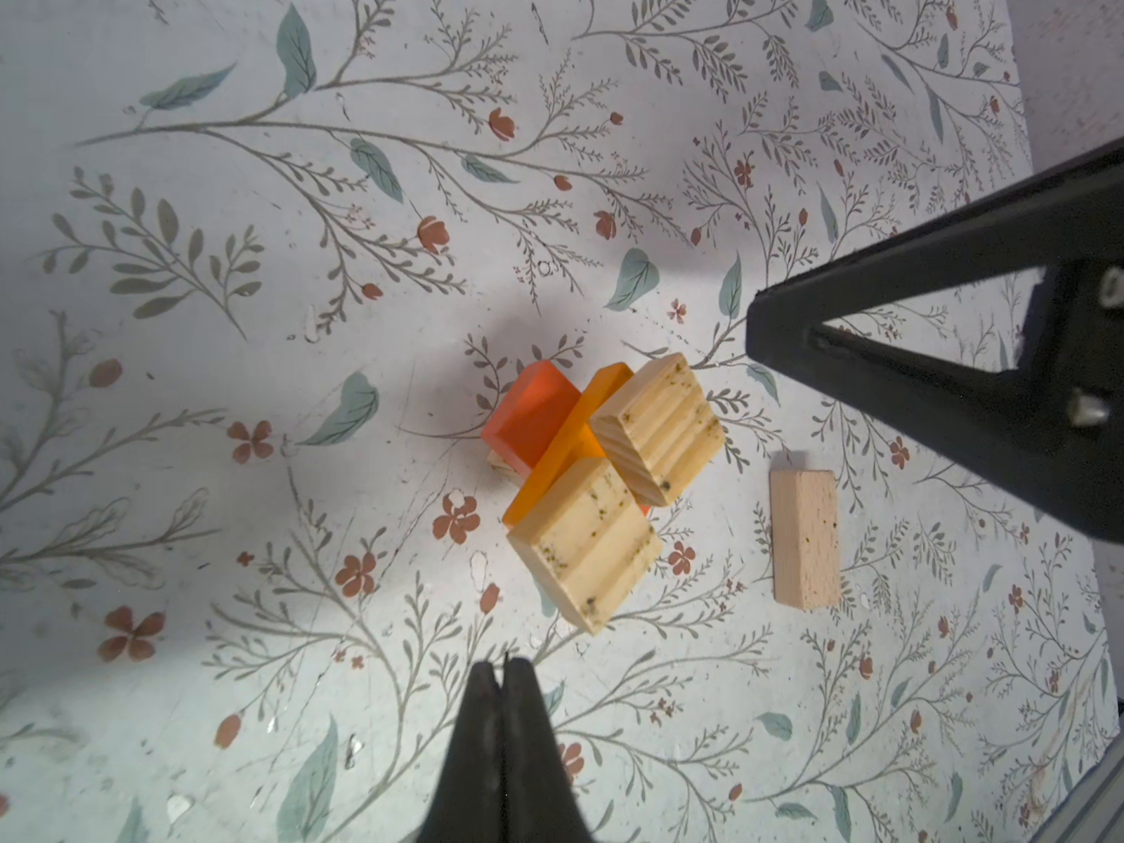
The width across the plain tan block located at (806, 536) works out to 1.3 inches.
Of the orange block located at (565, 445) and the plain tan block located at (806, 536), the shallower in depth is the orange block.
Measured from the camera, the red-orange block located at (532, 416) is 5.8 inches away.
